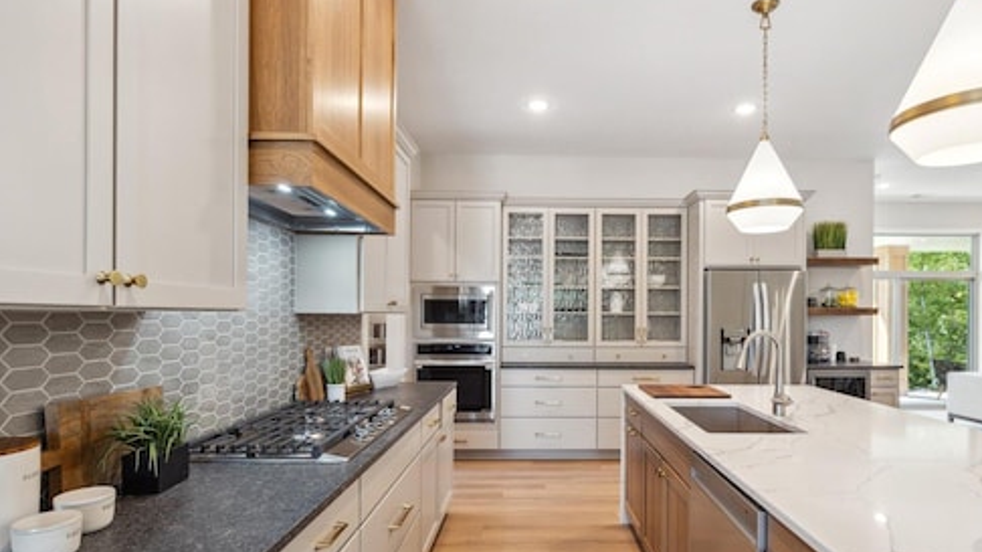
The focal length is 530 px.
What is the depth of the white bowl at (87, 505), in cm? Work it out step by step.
Edges: (52, 505), (116, 505)
Actual size ~ 12.9 cm
Size in the image = 116 - 52 = 64 px
Distance from the camera = focal length * actual size / size in the image = 530 * 12.9 / 64 = 106.8 cm
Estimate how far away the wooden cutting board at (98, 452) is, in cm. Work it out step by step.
Edges: (55, 400), (163, 400)
Actual size ~ 25.8 cm
Size in the image = 163 - 55 = 108 px
Distance from the camera = focal length * actual size / size in the image = 530 * 25.8 / 108 = 126.6 cm
